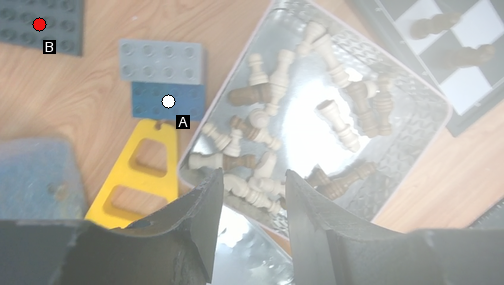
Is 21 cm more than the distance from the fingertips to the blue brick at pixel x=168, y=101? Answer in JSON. {"answer": true}
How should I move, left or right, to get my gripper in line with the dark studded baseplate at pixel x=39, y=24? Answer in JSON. {"answer": "left"}
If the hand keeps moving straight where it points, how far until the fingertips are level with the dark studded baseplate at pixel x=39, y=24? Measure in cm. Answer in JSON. {"answer_cm": 13.8}
